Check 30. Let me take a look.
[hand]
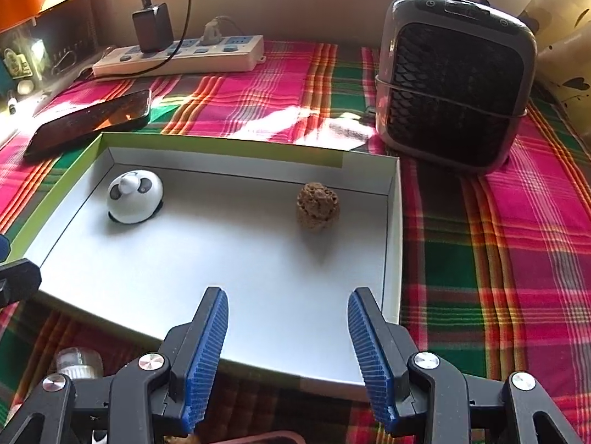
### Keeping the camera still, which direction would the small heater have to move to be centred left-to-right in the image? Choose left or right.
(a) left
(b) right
(a) left

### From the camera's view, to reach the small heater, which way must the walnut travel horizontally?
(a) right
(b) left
(a) right

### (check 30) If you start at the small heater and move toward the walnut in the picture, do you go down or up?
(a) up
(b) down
(b) down

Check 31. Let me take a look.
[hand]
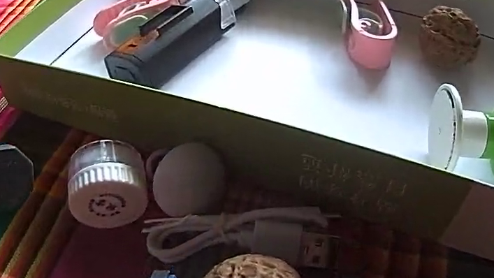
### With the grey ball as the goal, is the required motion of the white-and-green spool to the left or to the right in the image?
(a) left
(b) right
(a) left

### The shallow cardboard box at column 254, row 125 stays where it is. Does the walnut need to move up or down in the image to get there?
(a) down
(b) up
(a) down

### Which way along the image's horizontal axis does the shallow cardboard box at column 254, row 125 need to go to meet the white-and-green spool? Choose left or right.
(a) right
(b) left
(a) right

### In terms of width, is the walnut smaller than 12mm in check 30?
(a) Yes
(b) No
(b) No

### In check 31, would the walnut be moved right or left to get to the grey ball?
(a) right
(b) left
(b) left

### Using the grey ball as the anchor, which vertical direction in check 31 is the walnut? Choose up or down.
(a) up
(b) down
(a) up

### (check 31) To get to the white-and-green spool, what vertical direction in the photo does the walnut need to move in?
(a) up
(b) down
(b) down

